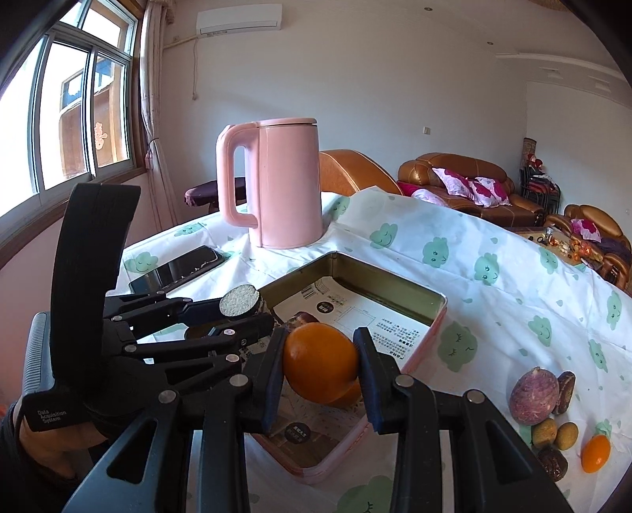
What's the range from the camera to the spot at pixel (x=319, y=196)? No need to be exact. Roughly 41 cm.
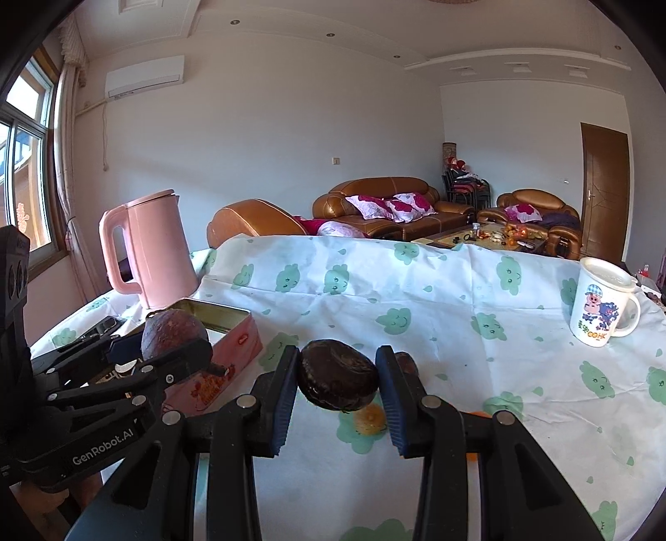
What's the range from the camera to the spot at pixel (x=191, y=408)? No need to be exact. Roughly 19 cm.
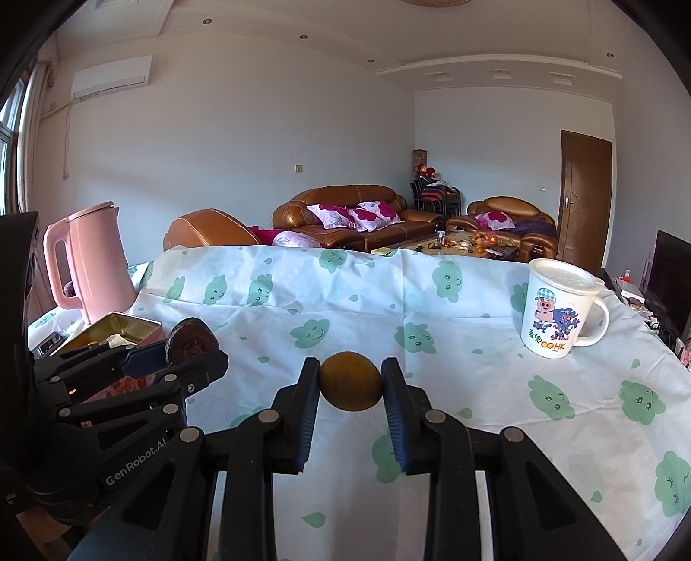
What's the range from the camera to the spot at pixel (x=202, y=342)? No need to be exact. Roughly 15 cm.
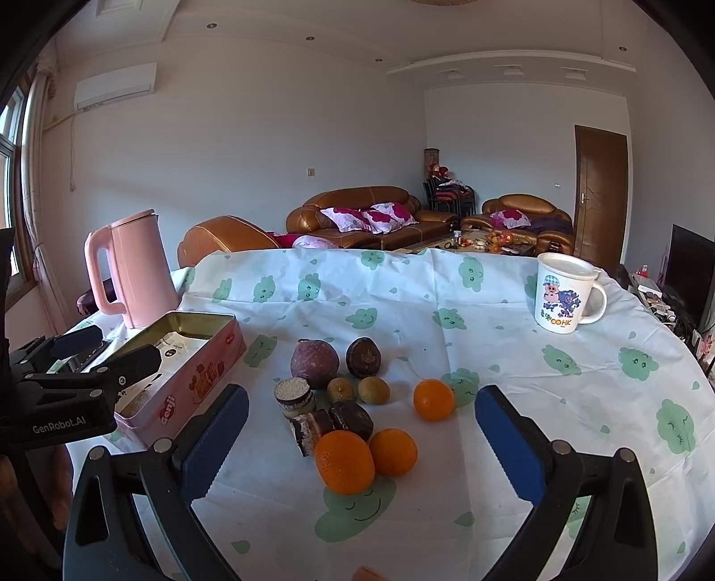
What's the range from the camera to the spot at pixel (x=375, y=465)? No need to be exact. Roughly 17 cm.
